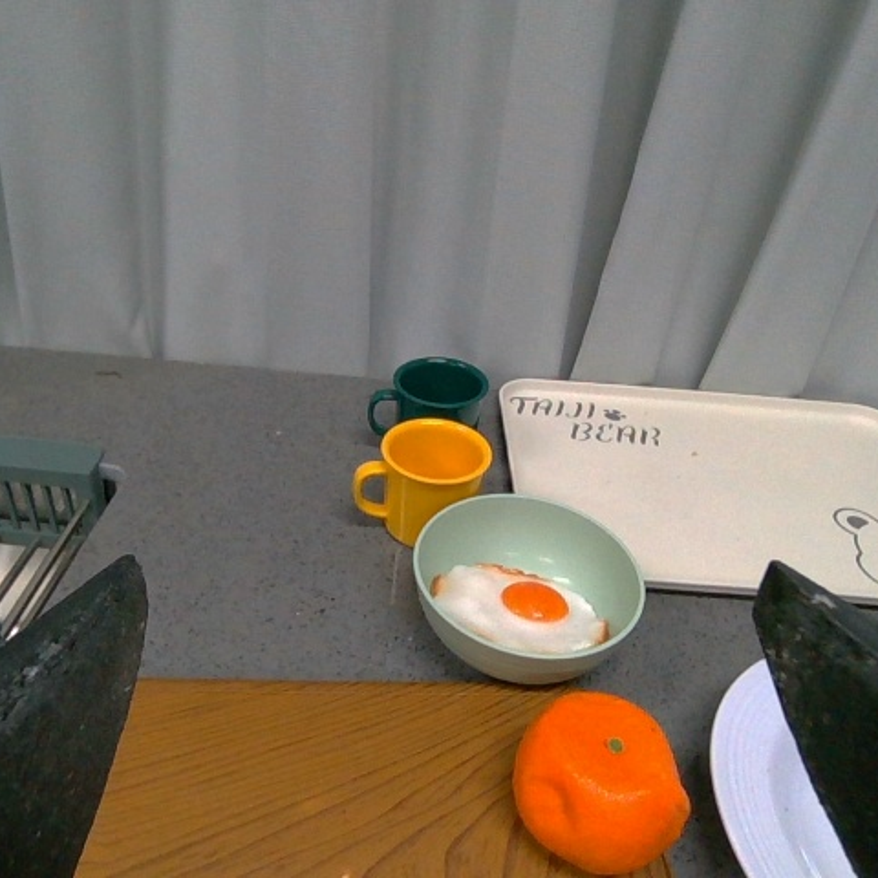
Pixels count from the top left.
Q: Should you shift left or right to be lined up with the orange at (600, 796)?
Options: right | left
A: right
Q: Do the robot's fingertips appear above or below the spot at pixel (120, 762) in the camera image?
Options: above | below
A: above
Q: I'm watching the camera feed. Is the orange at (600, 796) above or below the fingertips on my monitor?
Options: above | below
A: below
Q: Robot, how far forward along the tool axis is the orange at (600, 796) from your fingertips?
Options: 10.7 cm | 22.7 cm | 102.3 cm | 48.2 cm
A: 10.7 cm
